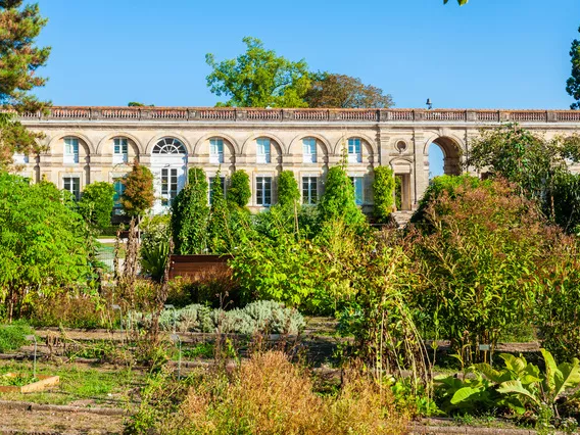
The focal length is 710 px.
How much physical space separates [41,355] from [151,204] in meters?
25.4

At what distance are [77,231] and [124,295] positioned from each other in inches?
98.2

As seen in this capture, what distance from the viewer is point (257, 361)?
5.23 m

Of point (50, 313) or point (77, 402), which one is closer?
point (77, 402)

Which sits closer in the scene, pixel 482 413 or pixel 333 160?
pixel 482 413

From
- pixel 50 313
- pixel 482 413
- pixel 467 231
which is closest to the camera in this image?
pixel 482 413

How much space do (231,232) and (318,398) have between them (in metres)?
9.86

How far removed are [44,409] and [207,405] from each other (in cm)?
187

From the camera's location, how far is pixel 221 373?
562 centimetres

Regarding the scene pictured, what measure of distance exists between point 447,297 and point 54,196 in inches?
284

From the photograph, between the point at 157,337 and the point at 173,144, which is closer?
the point at 157,337

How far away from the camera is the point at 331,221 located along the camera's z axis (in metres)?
12.7

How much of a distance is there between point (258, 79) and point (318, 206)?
1038 inches

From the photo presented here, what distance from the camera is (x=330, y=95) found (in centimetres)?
4778

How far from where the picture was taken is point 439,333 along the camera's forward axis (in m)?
7.57

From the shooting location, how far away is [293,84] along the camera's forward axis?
1704 inches

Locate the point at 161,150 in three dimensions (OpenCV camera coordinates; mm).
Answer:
(-6311, -3294, 35076)

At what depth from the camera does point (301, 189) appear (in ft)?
117

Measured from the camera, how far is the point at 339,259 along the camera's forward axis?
21.6 ft

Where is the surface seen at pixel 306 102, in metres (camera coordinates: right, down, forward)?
(1.09, -7.42, 46.18)

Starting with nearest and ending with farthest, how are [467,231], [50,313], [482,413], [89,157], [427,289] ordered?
[482,413]
[427,289]
[467,231]
[50,313]
[89,157]

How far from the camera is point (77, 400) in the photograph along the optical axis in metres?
5.93

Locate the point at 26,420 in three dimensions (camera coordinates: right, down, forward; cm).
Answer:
(-200, 154, 538)
